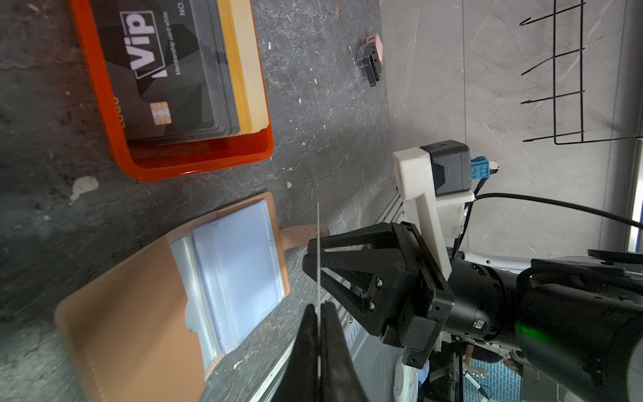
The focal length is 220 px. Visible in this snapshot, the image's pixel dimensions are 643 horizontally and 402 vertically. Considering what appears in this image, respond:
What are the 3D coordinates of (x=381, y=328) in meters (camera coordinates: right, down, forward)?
(0.048, 0.102, 0.178)

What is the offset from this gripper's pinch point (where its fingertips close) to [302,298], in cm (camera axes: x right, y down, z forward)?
(-2.2, 6.9, 17.2)

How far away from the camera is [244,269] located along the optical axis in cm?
18.7

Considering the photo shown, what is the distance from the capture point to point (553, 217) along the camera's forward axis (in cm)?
53.9

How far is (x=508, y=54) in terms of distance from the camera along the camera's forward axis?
506mm

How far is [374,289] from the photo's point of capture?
179mm

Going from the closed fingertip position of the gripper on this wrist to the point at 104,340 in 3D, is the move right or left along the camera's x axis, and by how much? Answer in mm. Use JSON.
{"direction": "left", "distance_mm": 88}

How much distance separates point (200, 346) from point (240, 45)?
0.618ft

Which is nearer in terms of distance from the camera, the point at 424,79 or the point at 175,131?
the point at 175,131

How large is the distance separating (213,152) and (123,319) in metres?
0.092

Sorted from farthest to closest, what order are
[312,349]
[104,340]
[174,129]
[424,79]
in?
[424,79], [174,129], [104,340], [312,349]

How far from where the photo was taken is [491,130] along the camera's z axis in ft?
1.822

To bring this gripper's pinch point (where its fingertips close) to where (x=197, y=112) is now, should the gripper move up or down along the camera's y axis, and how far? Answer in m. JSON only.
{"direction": "up", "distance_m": 0.092}

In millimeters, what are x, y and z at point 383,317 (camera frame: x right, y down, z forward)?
(48, 92, 174)

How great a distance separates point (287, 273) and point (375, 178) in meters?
0.318

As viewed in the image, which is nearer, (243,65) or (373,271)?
(243,65)

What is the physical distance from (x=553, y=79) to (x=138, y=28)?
699 millimetres

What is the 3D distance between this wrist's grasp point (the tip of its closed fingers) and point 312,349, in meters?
0.022

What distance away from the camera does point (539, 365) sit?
0.142 meters

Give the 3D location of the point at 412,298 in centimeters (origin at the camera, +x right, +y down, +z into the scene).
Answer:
(6.6, 7.3, 16.3)

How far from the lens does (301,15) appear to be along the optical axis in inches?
10.88

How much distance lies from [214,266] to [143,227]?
52 millimetres

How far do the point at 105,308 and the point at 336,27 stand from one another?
40.3cm

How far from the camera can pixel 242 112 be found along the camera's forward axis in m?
0.149

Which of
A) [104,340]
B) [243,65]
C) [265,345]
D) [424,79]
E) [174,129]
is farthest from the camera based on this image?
[424,79]

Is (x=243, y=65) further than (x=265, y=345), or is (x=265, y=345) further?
(x=265, y=345)

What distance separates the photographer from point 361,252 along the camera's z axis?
179 mm
